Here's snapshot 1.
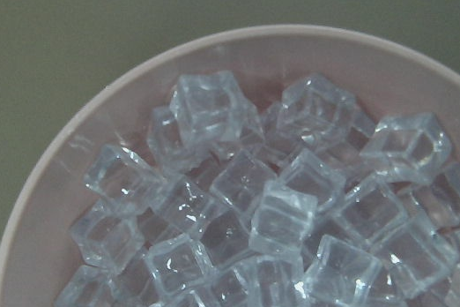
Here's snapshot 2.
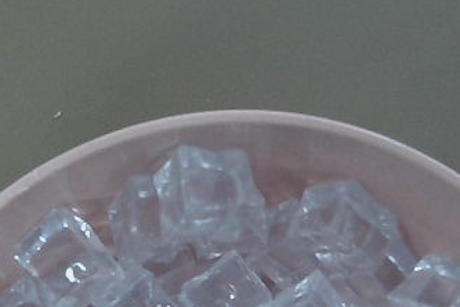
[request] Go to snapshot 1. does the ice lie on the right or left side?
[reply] right
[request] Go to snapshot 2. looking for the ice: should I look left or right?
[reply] left
